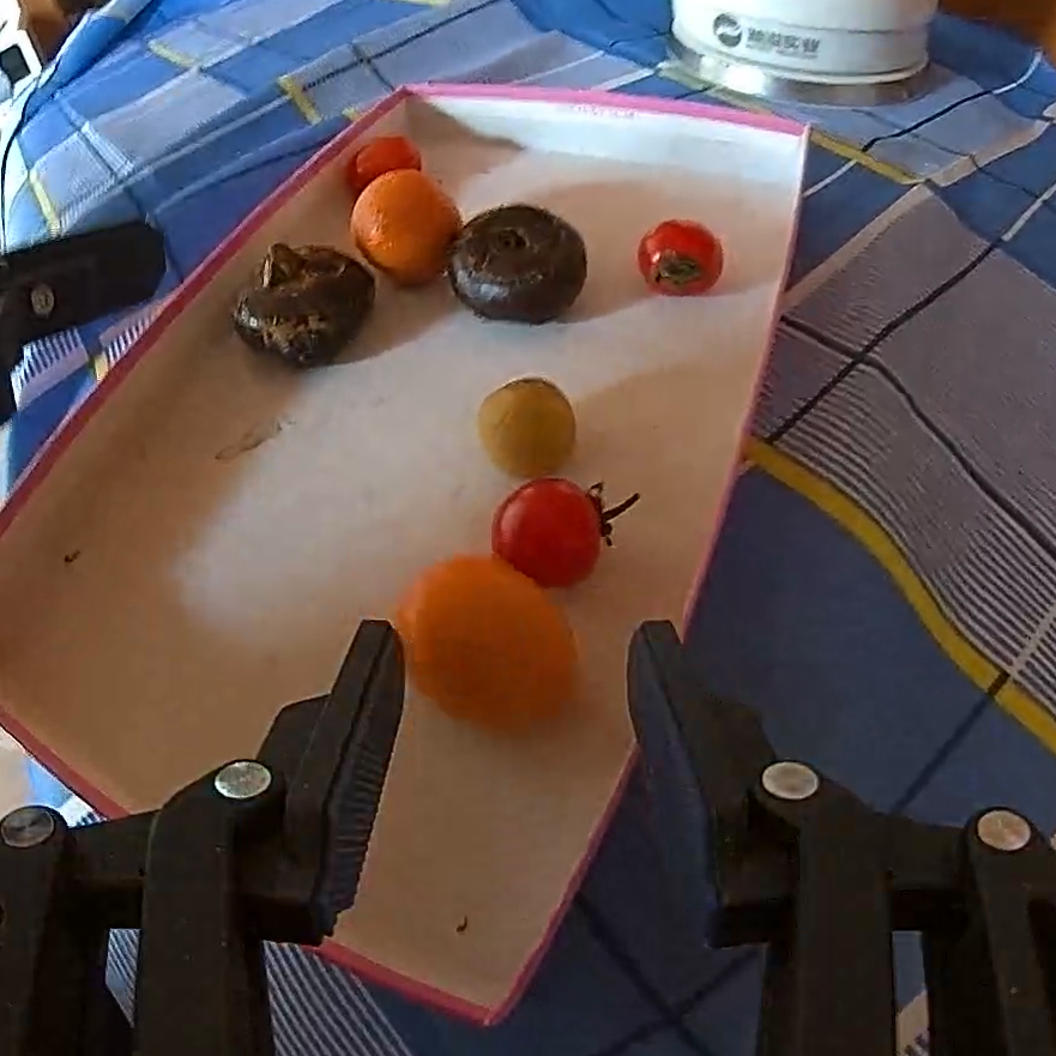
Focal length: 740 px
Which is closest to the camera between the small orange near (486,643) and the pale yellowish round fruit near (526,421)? The small orange
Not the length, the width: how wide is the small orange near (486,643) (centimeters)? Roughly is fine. 4 cm
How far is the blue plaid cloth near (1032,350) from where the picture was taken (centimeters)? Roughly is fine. 21 cm
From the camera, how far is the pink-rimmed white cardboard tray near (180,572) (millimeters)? 195 mm
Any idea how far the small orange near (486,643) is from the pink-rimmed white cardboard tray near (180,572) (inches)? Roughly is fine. 4 in
